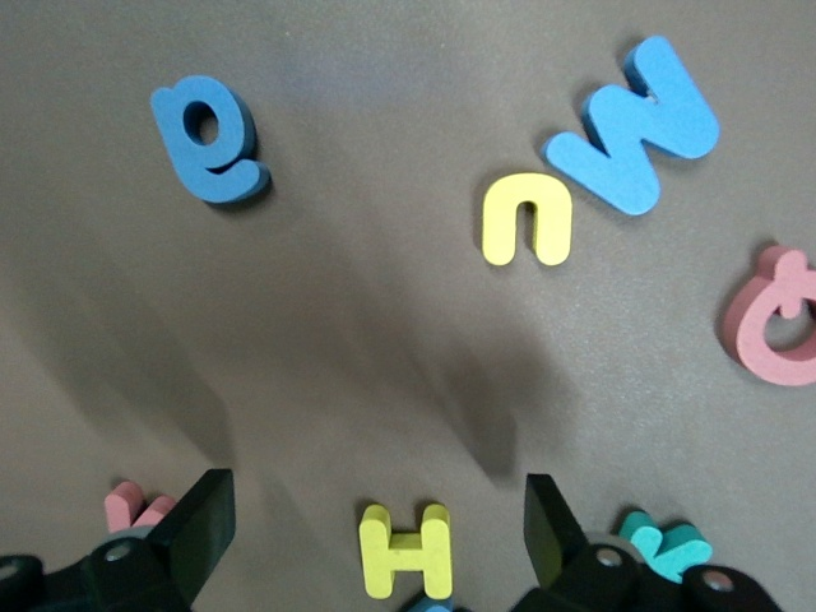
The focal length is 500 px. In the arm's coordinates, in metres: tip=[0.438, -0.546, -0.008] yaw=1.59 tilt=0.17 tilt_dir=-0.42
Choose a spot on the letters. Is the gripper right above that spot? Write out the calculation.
Letters: at (406, 550)
Going straight down, the gripper lands at: (381, 496)
Error right in the image ≈ 0.009 m
Error up in the image ≈ -0.015 m
Image right, in the arm's axes = (cos(yaw), sin(yaw)) = (cos(1.59), sin(1.59)) = (-0.019, 1.000)
Image up, in the arm's axes = (-sin(yaw), cos(yaw)) = (-1.000, -0.019)
Move = error right × image right + error up × image up = 0.009 × (-0.019, 1.000) + (-0.015) × (-1.000, -0.019) = (0.015, 0.009) m
Target = tip + move = (0.438, -0.546) + (0.015, 0.009) = (0.453, -0.537) m
Distance to move = √(0.015² + 0.009²) = 0.017 m
Lined up (within 0.02 m)? 0.017 < 0.02, so yes
